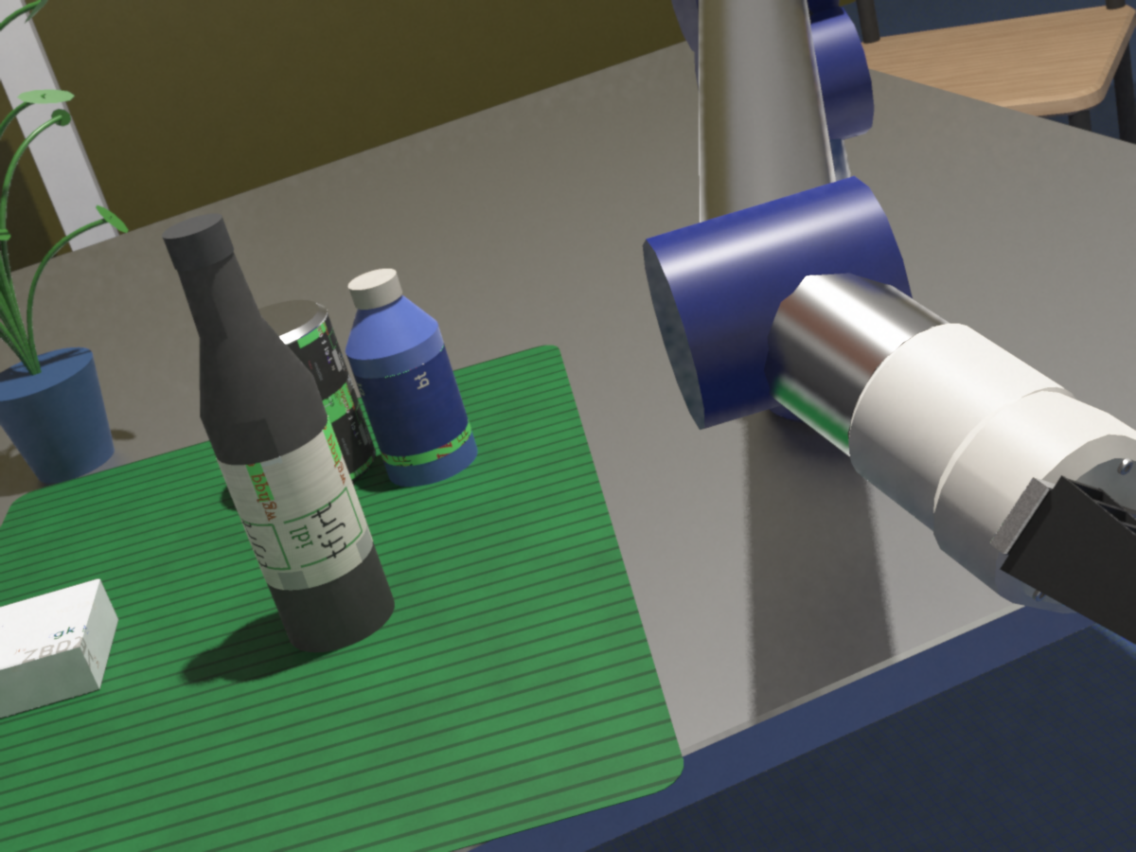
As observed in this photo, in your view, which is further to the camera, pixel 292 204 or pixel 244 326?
pixel 292 204

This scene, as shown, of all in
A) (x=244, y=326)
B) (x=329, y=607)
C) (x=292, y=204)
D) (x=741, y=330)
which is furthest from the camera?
(x=292, y=204)

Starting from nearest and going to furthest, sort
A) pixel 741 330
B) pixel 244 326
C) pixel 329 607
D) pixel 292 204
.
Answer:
pixel 741 330 < pixel 244 326 < pixel 329 607 < pixel 292 204

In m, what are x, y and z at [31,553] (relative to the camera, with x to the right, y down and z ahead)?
(-0.352, 0.084, 1.025)

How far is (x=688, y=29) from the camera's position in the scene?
0.863 m

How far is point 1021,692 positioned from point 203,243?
4.137ft

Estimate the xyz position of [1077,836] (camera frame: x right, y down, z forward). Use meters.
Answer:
(0.497, 0.400, 1.522)

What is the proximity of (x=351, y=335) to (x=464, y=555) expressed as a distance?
6.38 inches

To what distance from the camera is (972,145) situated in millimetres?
1263

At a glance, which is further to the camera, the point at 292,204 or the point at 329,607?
the point at 292,204

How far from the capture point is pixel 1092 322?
3.062 ft

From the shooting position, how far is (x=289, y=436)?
771 millimetres

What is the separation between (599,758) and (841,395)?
247 millimetres

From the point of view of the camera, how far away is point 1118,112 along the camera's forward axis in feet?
7.961

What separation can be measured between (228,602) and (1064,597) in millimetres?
586

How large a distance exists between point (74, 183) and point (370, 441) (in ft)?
7.090

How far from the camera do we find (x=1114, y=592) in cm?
40.6

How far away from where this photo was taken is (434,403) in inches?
37.31

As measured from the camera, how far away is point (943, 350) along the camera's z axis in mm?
490

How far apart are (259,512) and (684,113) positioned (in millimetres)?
896

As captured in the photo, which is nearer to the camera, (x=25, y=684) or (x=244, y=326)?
(x=244, y=326)

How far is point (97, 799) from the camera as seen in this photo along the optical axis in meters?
0.754

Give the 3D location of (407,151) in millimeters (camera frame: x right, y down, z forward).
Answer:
(-175, -300, 1706)
